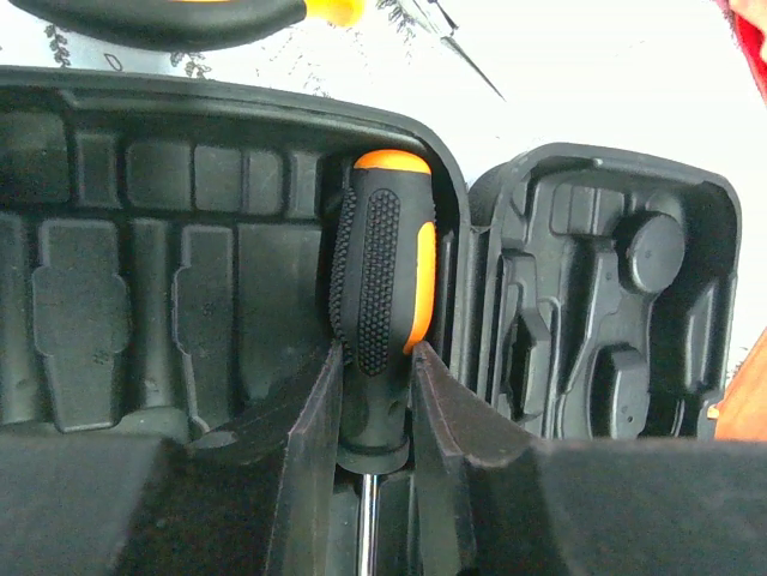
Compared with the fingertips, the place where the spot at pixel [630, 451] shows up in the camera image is lower.
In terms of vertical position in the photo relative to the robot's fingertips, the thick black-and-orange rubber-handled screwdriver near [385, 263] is further up.
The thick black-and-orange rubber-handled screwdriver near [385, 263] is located 0.032 m from the end effector's fingertips.
